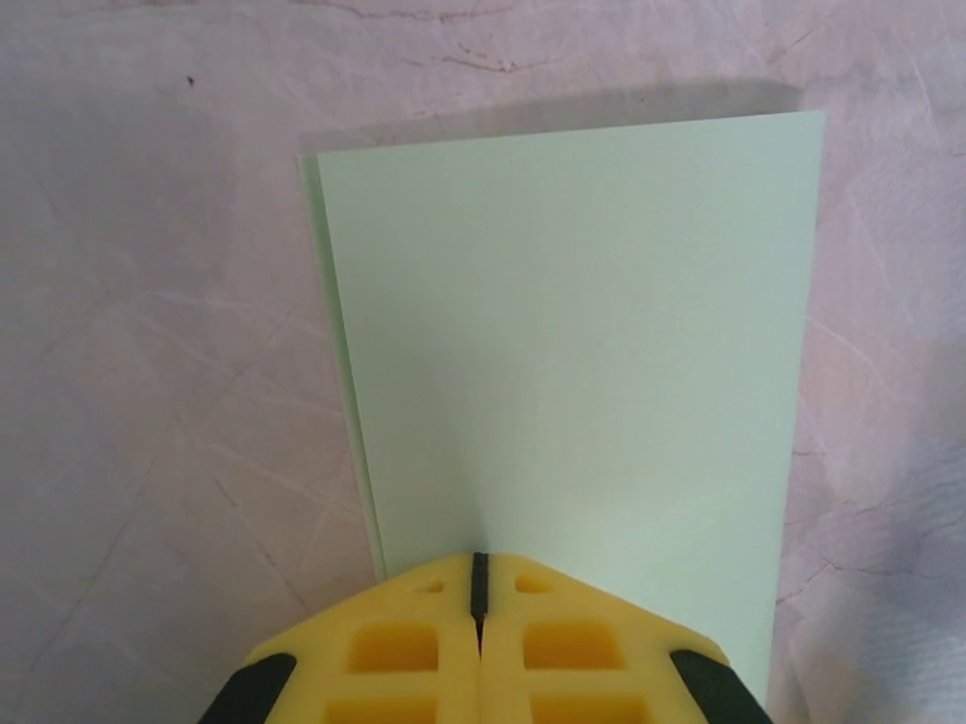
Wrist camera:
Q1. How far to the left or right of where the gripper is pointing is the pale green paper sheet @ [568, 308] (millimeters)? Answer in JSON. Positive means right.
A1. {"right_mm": 14}

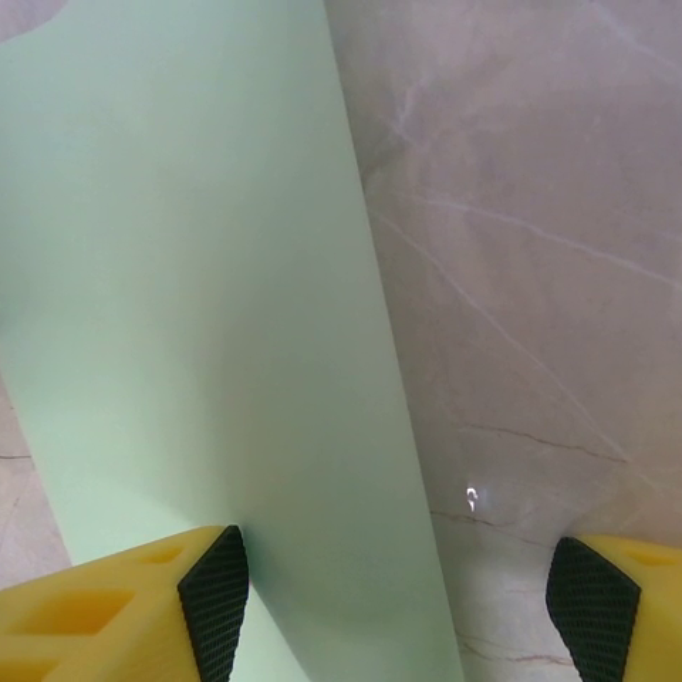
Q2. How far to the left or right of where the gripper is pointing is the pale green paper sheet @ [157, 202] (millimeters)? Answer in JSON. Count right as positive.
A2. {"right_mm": -41}

